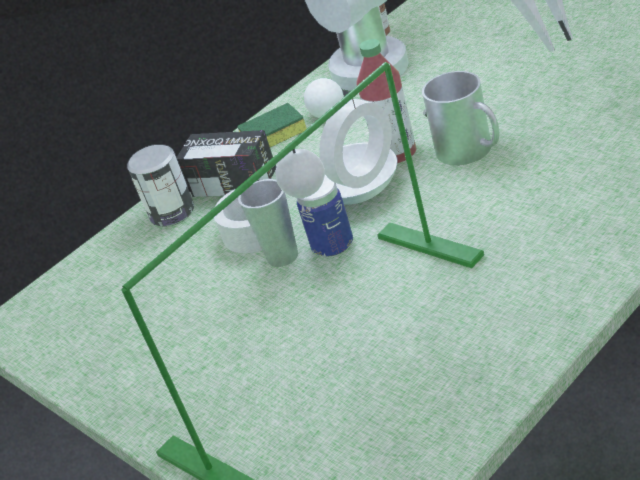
Prompt: What's the range from the camera to the can near <161, 185>, in cm? Answer in a sentence.
Response: From the viewpoint of this photo, the can near <161, 185> is 163 centimeters away.

Prompt: Which one is closer up, the spot at <385, 123> or the ball near <322, 96>? Answer in a sentence.
Response: Between the ball near <322, 96> and the spot at <385, 123>, the nearer to the camera turns out to be the spot at <385, 123>.

Prompt: I'd like the distance from the camera to the sponge near <277, 124>. I need it in cm. Answer in a sentence.
Response: The sponge near <277, 124> appears at a camera distance of 179 centimeters.

Prompt: distance camera the cup near <270, 221>
I need it in cm. Answer in a sentence.
Response: From the lens, the cup near <270, 221> is about 147 centimeters away.

